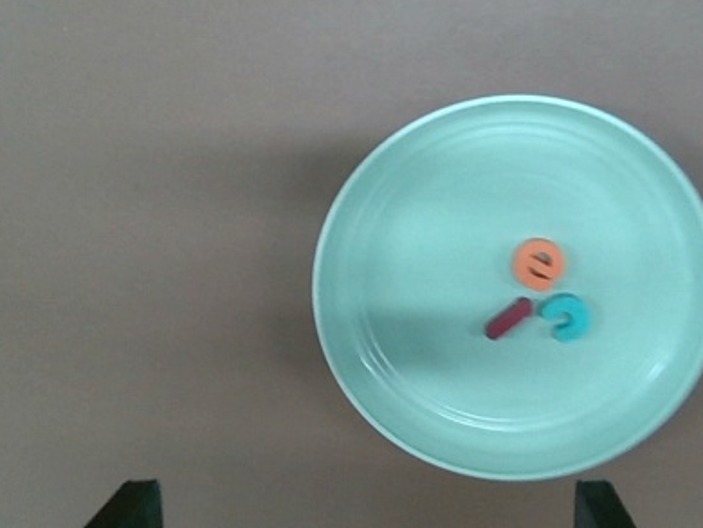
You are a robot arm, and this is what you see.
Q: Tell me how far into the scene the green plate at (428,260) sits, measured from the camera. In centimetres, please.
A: 35.7cm.
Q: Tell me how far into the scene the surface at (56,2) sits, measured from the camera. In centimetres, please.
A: 35.4cm.
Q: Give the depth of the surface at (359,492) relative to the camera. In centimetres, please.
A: 40.6cm.
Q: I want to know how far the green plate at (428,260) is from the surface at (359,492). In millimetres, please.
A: 145mm.
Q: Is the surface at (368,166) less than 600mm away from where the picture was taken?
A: Yes.
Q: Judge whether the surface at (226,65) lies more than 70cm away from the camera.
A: No.
